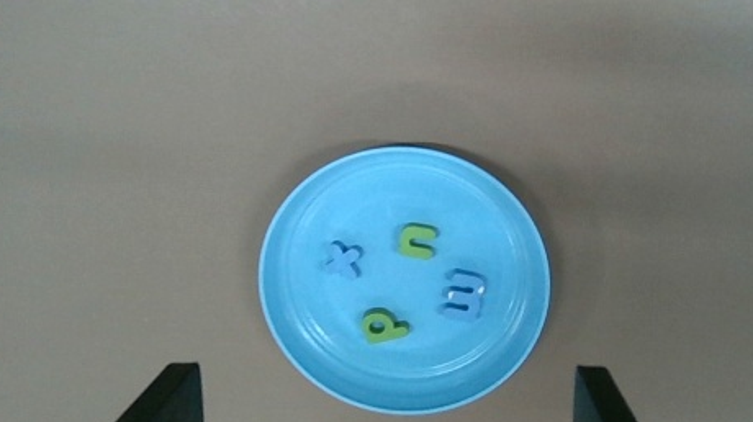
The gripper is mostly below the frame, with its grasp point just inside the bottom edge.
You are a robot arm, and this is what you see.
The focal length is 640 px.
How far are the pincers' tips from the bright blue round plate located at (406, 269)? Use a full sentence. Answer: The Euclidean distance from the gripper fingertips to the bright blue round plate located at (406, 269) is 0.291 m.
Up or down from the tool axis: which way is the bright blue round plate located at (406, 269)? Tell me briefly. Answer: Shift down.
